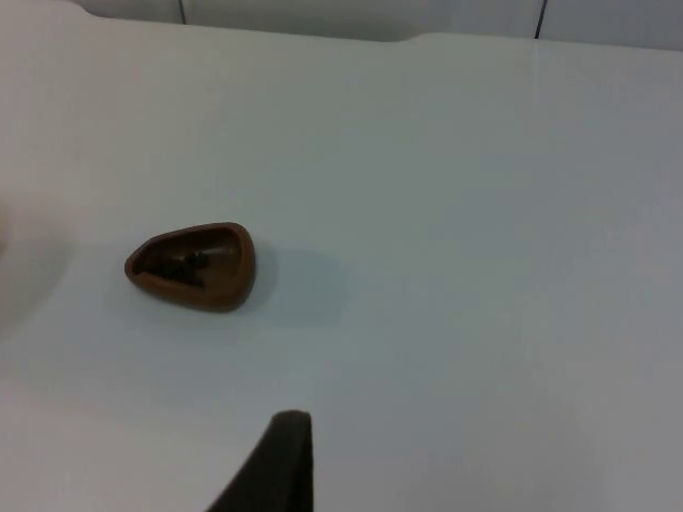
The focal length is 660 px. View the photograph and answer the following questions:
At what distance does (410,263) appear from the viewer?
0.513 meters

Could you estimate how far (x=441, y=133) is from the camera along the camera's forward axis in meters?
0.622

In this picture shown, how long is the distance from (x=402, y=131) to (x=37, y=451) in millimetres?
405

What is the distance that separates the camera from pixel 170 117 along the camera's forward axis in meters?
0.641

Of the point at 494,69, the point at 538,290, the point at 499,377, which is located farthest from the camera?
the point at 494,69

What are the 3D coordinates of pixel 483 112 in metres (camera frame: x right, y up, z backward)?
(0.136, 0.139, -0.643)

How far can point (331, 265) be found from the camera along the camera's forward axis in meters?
0.512

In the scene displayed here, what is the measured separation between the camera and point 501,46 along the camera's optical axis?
0.720 meters

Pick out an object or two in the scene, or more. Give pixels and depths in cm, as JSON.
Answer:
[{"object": "cup", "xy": [232, 268], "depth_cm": 50.1}]

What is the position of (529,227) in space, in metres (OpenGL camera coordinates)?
(0.153, 0.023, -0.538)

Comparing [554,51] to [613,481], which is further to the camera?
[554,51]

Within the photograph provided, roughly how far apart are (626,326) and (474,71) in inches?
12.96

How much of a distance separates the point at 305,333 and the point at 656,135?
38.5 centimetres

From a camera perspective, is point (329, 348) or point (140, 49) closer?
point (329, 348)

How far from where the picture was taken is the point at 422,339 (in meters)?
0.465

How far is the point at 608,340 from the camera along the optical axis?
0.464 m

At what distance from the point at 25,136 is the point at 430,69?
0.399m

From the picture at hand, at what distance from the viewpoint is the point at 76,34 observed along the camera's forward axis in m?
0.740
